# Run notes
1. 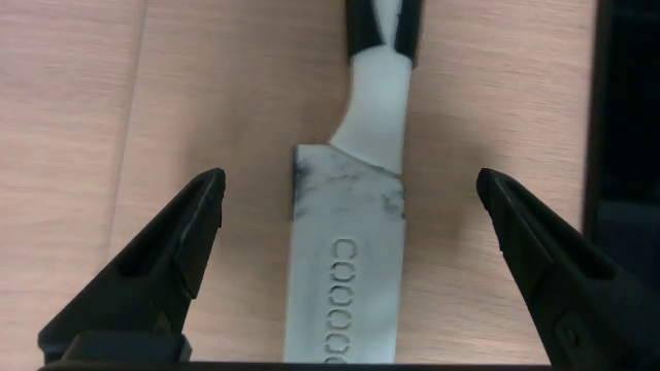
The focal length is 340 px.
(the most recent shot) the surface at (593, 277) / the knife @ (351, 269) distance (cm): 7.9
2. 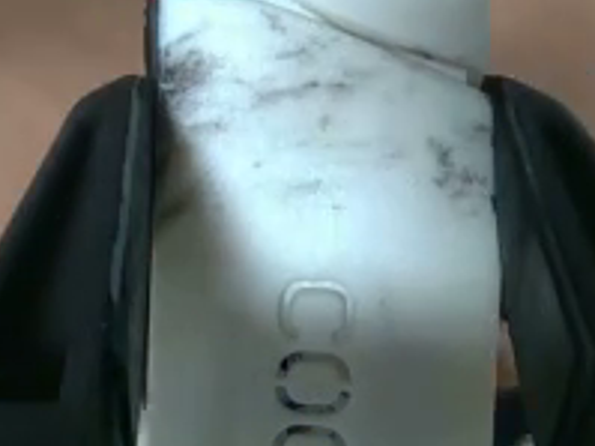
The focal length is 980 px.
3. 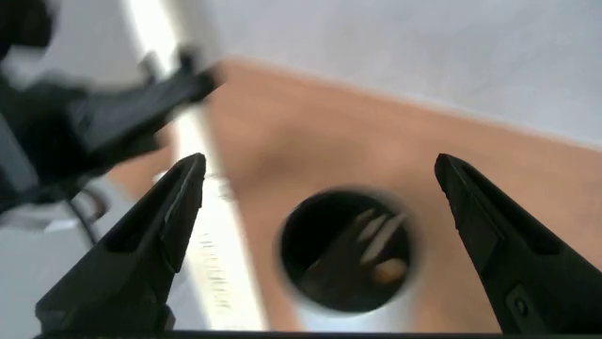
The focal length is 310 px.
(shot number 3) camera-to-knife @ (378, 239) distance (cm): 30.7
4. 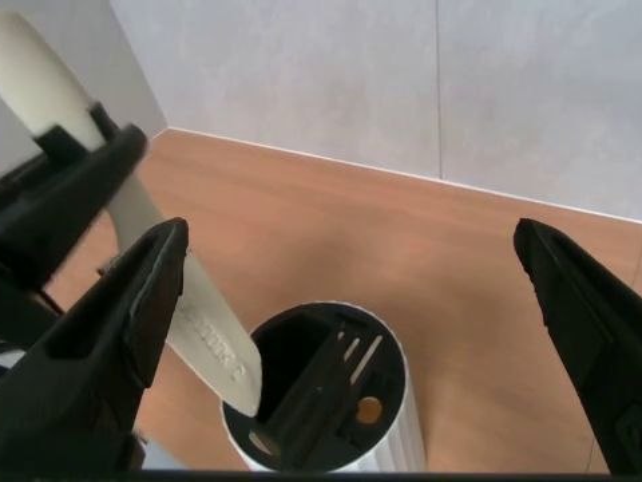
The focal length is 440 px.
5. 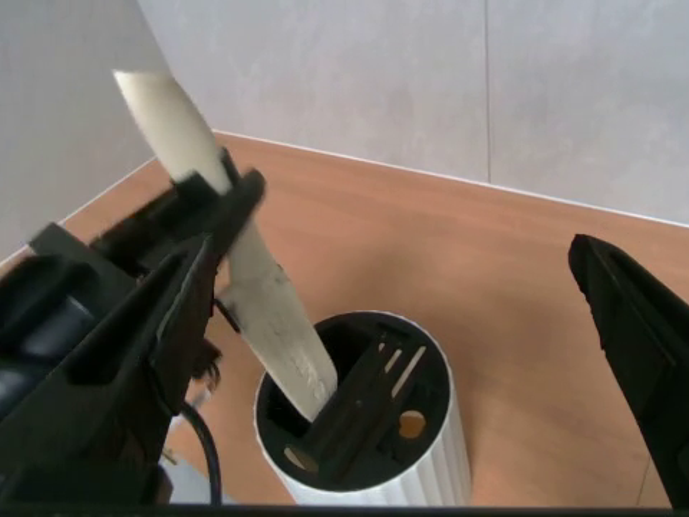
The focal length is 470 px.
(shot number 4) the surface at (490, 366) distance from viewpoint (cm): 52.7
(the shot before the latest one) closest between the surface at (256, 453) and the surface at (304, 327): surface at (256, 453)
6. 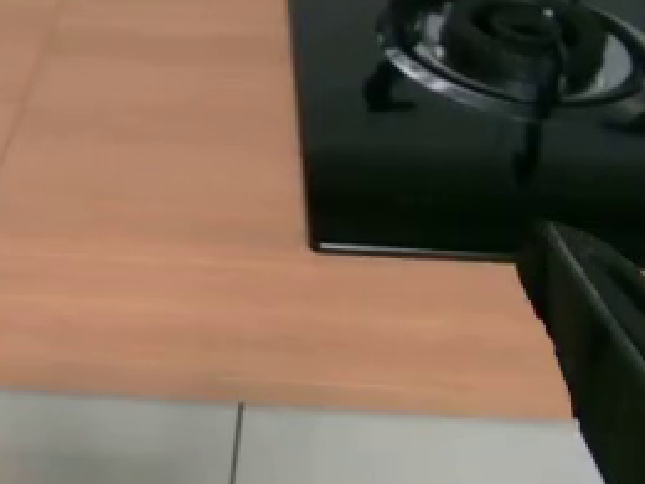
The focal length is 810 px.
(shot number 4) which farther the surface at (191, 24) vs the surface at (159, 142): surface at (159, 142)
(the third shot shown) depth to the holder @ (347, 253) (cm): 30.4
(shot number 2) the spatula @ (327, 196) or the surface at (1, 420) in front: surface at (1, 420)
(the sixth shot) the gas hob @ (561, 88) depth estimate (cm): 61.3
